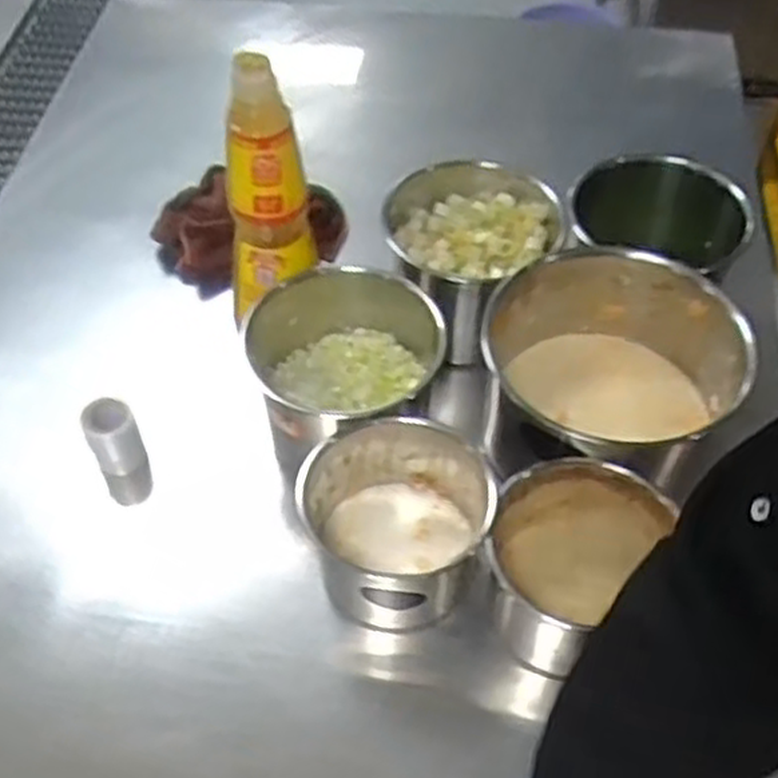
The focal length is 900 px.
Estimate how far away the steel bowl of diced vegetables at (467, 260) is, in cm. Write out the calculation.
Endpoints: (467, 160), (467, 368)
Real size ~ 18.1 cm
Apparent size = 368 - 160 = 208 px
Distance from the camera = focal length * real size / apparent size = 900 * 18.1 / 208 = 78.3 cm
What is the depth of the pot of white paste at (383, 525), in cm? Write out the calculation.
Endpoints: (393, 416), (393, 634)
Real size ~ 16.0 cm
Apparent size = 634 - 416 = 218 px
Distance from the camera = focal length * real size / apparent size = 900 * 16.0 / 218 = 66.1 cm
